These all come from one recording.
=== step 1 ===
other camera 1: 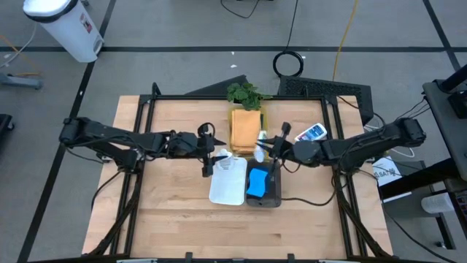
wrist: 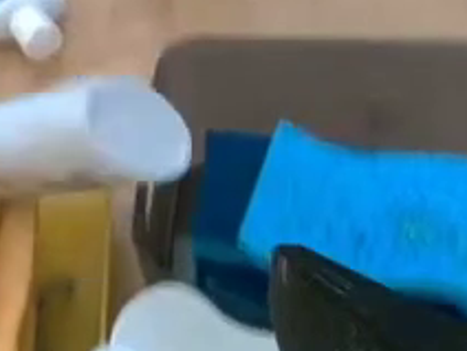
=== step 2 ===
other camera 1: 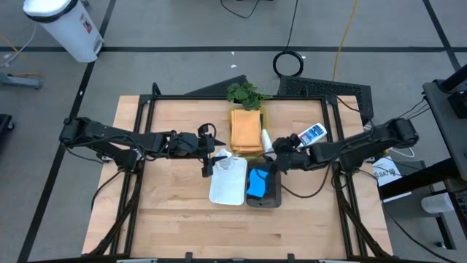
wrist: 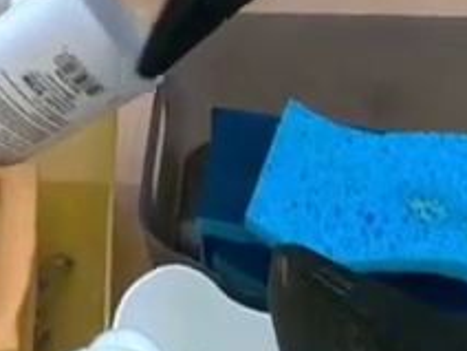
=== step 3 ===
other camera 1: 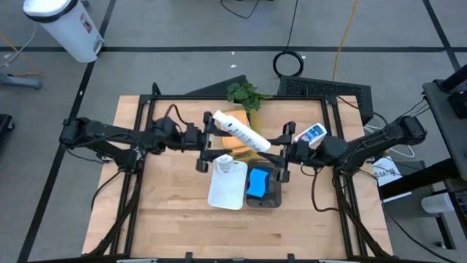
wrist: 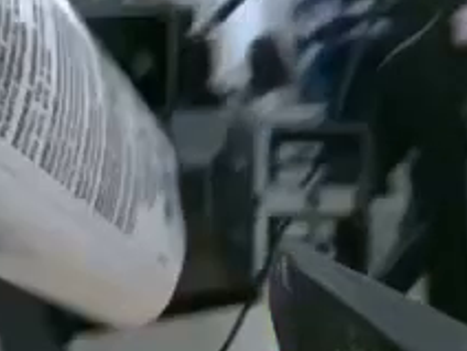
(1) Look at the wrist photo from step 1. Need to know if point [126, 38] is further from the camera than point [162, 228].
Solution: Yes.
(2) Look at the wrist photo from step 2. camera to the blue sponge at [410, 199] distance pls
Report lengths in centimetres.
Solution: The scene depth at the blue sponge at [410, 199] is 28.2 cm.
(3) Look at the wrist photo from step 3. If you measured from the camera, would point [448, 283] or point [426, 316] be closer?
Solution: Comparing point [448, 283] with point [426, 316], the nearer to the camera is point [426, 316].
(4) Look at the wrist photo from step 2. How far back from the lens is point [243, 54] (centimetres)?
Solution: The estimated depth of point [243, 54] from the camera is 34.2 cm.
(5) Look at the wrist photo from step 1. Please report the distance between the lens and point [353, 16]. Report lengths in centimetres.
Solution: The camera's distance to point [353, 16] comes out to 48.2 cm.
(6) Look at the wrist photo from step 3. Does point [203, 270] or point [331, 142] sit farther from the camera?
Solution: Checking point [203, 270] against point [331, 142], the farther from the camera turns out to be point [331, 142].
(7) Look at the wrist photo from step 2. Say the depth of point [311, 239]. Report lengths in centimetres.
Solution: Seen from the camera, point [311, 239] lies at a depth of 27.0 cm.
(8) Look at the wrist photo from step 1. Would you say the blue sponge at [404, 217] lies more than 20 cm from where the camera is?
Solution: Yes.
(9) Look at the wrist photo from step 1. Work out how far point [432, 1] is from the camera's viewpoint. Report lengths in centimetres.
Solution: The camera's distance to point [432, 1] comes out to 49.4 cm.
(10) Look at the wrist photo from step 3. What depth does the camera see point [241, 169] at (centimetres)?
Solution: Point [241, 169] sits 24.4 cm from the camera.
